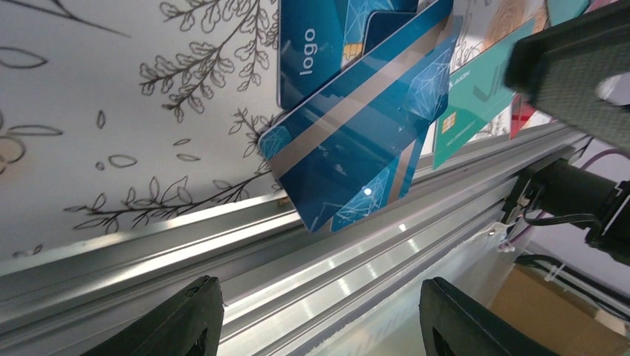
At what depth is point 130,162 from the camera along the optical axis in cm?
6.8

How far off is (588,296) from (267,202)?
0.794 m

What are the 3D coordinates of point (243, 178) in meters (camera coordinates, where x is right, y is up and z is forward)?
(-0.021, 0.000, 0.090)

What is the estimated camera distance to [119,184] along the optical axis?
0.068 metres

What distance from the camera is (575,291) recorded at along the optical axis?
2.103 feet

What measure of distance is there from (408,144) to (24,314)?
0.135 metres

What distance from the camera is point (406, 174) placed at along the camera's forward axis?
15.5 centimetres

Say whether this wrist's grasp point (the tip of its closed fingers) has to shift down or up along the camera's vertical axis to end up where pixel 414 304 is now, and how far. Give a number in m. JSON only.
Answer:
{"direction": "down", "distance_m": 0.076}

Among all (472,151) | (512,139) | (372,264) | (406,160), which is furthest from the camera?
(512,139)

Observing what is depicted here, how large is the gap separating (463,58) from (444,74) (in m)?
0.018

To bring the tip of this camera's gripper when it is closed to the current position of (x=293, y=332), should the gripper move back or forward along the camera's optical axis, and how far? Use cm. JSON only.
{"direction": "forward", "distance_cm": 5.7}

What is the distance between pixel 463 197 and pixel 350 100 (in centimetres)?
16.7

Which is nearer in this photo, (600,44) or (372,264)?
(600,44)

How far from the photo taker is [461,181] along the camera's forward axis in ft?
0.713

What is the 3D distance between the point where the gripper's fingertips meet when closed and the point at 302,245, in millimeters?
33

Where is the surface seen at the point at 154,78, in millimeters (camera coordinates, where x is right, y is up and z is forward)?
(-32, 19, 63)

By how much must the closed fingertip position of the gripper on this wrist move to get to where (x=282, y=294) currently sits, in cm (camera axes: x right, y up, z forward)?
(-1.5, -1.3, 3.5)

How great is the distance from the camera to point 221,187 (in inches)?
3.42

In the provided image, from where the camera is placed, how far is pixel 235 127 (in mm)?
81

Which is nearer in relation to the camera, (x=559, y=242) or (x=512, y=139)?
(x=512, y=139)

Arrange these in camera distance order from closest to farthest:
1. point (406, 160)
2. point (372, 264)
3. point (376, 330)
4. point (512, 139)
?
point (406, 160) → point (372, 264) → point (376, 330) → point (512, 139)

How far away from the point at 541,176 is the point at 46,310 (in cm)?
40.8

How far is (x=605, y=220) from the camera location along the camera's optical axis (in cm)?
32.6

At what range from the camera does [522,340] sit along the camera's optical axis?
0.188 ft

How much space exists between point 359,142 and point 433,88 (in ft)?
0.141

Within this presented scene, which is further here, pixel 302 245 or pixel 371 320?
pixel 371 320

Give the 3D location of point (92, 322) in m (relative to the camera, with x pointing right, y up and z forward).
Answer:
(-0.056, -0.037, 0.080)
